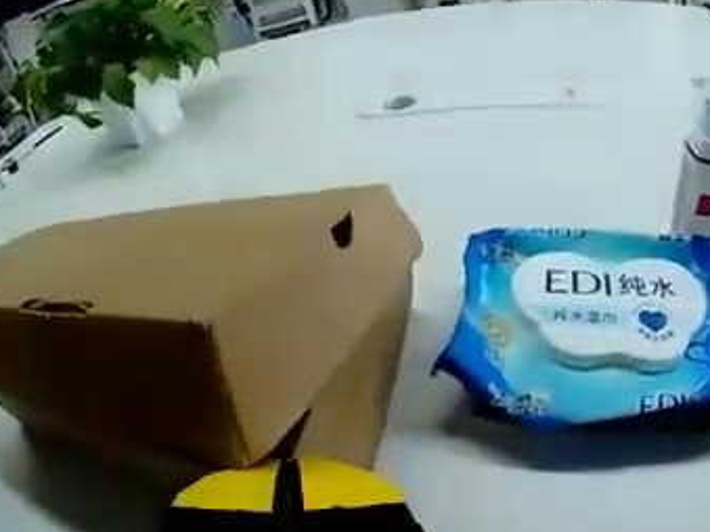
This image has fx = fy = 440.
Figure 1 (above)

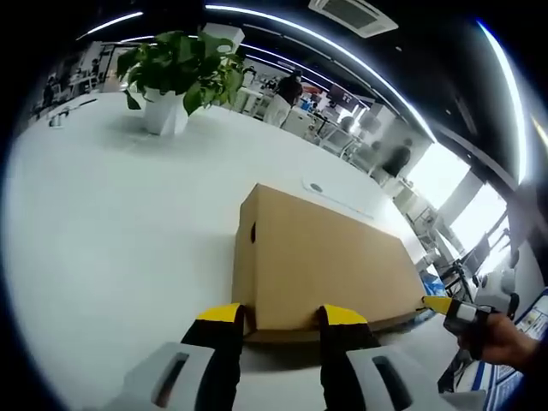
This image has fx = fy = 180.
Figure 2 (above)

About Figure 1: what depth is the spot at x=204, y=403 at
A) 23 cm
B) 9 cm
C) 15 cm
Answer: B
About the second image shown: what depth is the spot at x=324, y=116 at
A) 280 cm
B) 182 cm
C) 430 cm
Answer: A
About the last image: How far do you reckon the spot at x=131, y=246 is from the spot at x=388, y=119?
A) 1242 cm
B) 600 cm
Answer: B
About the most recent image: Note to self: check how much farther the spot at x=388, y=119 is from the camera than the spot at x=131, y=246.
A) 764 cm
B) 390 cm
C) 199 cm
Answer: B
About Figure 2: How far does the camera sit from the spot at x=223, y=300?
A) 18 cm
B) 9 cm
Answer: A
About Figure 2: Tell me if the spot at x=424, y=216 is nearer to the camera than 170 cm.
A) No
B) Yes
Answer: A
